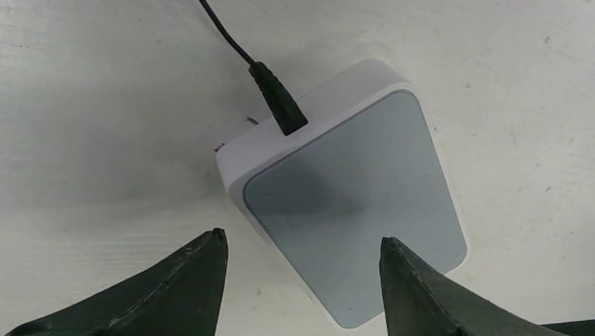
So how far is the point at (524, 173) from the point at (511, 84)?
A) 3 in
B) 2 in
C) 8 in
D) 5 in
B
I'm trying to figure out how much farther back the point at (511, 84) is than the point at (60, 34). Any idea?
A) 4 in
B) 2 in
B
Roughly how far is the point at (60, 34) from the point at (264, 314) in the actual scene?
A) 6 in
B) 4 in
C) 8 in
A
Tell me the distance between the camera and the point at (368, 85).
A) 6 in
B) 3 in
A
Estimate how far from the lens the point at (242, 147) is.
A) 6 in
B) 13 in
A
